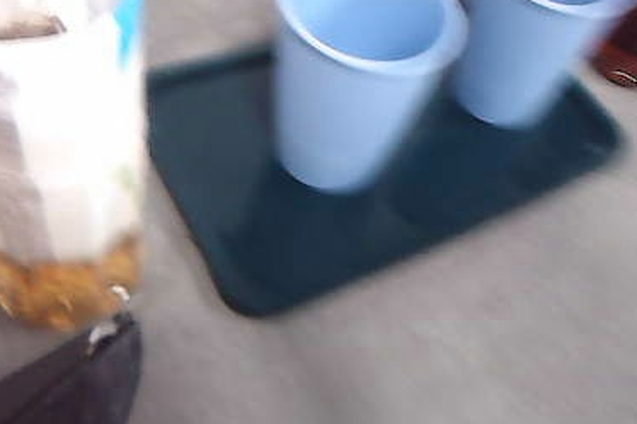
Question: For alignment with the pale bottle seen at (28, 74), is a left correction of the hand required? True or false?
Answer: True

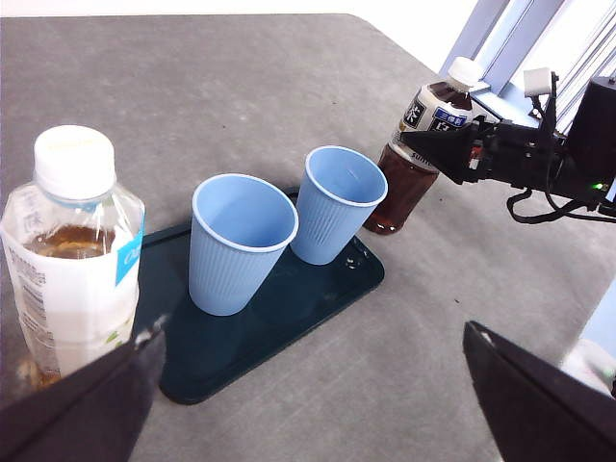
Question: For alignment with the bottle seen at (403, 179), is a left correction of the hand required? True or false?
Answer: False

